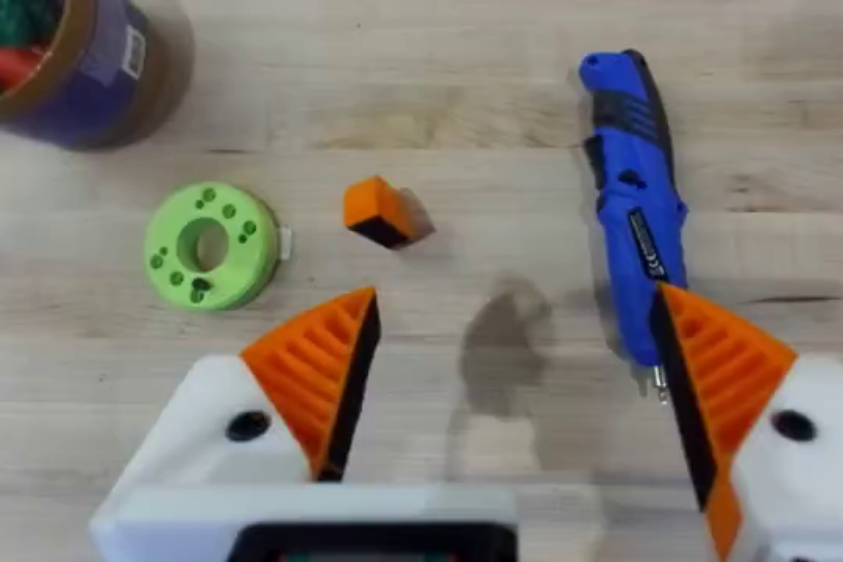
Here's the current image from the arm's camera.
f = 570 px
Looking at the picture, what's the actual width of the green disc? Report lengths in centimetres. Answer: 9
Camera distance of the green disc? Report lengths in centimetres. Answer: 41
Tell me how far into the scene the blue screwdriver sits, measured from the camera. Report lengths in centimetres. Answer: 35
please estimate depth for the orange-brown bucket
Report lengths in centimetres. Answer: 34
